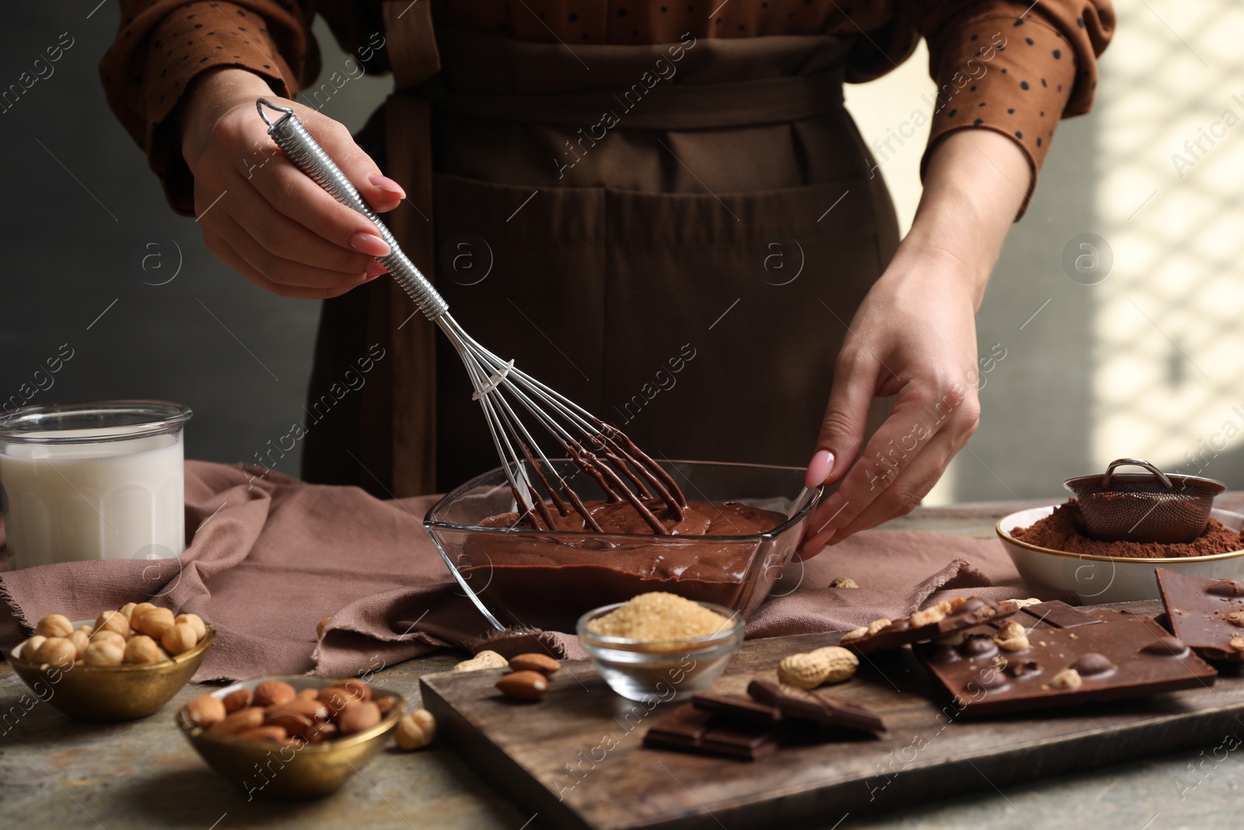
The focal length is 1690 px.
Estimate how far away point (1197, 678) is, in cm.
60.4
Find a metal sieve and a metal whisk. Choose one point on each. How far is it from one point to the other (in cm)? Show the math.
Metal sieve: pixel (1144, 504), depth ≈ 72.8 cm
Metal whisk: pixel (505, 379), depth ≈ 75.0 cm
Offset across the image ≈ 28.2 cm
Depth offset = 75.0 - 72.8 = 2.2 cm
Total distance = sqrt(offset across the image^2 + depth offset^2) = sqrt(28.2^2 + 2.2^2) = 28.3 cm
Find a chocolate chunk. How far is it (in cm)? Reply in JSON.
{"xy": [1073, 655], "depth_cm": 62.0}
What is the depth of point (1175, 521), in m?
0.731
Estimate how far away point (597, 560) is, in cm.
68.0
